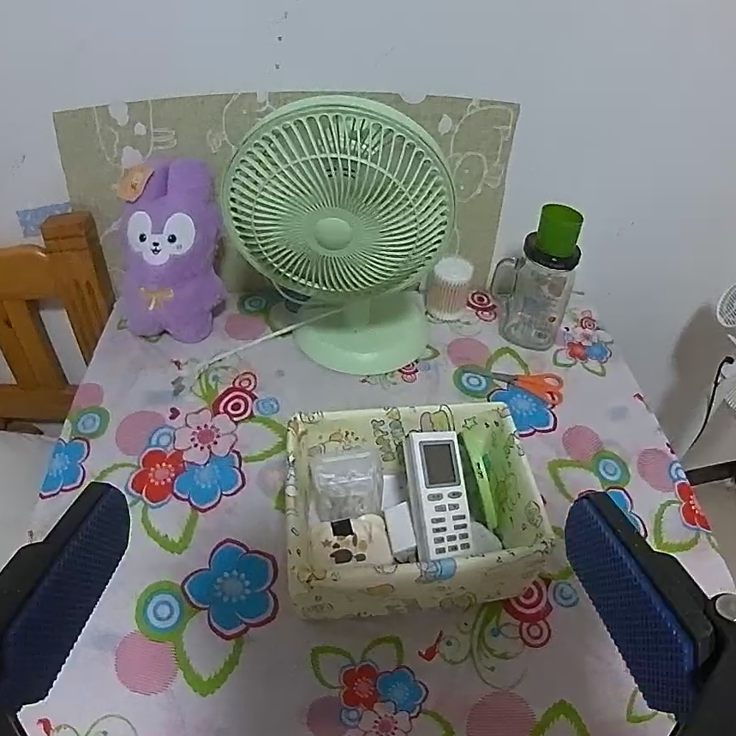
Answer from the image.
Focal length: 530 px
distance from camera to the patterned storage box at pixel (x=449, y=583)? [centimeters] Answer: Roughly 35.2 centimeters.
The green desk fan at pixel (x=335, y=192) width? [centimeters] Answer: 21.4 centimeters
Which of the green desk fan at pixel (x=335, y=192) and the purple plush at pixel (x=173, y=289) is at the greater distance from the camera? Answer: I think the purple plush.
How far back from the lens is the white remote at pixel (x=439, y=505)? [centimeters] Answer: That's 40.7 centimeters.
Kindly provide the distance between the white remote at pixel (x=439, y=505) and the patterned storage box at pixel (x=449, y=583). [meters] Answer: About 0.070 meters.
